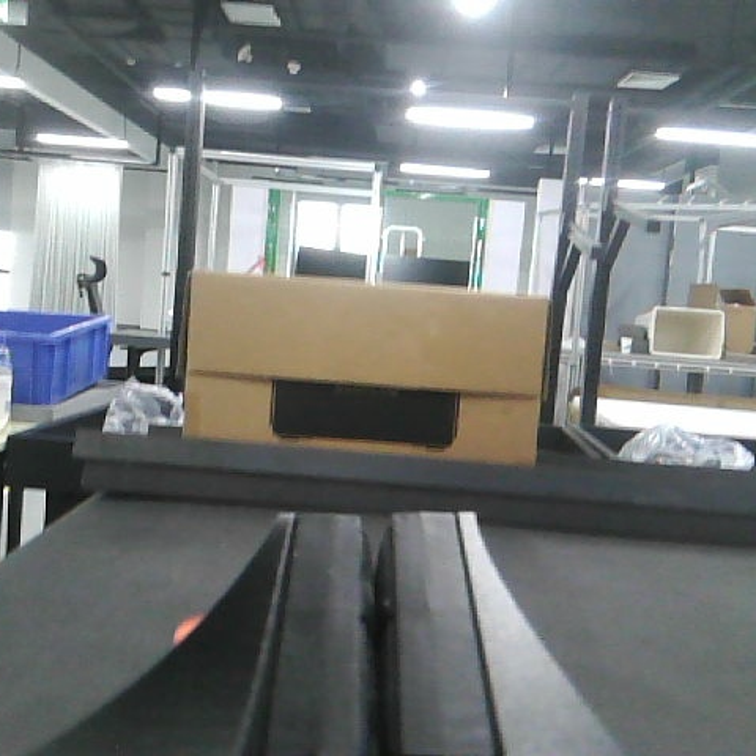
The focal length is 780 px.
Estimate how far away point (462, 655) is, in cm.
8.2
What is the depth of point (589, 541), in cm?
93.9
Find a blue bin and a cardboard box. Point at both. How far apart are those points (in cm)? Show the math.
Blue bin: at (59, 350), depth ≈ 161.6 cm
Cardboard box: at (430, 370), depth ≈ 98.9 cm
Offset in the image plane ≈ 71.2 cm
Depth offset = 161.6 - 98.9 = 62.7 cm
Total distance = √(offset in the image plane² + depth offset²) = √(71.2² + 62.7²) = 94.9 cm
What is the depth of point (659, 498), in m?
0.961
